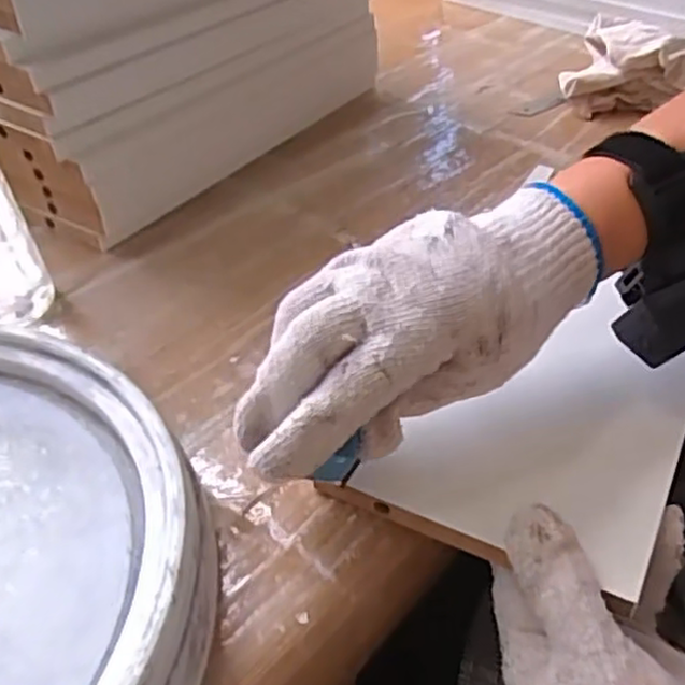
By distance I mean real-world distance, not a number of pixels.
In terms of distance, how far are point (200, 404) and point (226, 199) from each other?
0.193m

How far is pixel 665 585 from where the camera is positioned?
1.017ft

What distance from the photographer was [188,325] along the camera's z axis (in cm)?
44.0

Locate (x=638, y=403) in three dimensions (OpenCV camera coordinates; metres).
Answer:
(0.144, 0.030, 0.351)

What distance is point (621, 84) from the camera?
597 mm

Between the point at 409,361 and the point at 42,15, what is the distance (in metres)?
0.290

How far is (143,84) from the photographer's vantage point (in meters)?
0.480

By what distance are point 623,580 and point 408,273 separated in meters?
0.144

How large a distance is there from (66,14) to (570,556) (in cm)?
37.4

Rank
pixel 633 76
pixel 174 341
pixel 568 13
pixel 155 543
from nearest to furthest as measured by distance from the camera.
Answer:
pixel 155 543 → pixel 174 341 → pixel 633 76 → pixel 568 13

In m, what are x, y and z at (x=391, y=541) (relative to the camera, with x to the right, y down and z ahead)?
(0.022, 0.084, 0.320)

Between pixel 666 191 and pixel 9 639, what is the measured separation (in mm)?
297

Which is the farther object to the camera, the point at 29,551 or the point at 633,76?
the point at 633,76

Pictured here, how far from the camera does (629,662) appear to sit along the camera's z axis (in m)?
0.257

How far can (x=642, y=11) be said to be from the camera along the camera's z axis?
700 mm

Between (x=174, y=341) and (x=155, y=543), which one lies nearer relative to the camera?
(x=155, y=543)

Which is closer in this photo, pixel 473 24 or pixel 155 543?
pixel 155 543

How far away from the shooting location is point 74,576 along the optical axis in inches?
11.59

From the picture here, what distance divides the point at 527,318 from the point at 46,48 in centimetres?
30.4

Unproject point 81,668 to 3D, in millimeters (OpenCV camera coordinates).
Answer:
(-84, 108, 269)

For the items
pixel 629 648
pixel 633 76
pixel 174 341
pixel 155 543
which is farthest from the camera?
pixel 633 76

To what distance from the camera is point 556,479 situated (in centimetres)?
31.6

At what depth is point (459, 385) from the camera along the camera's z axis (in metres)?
0.296
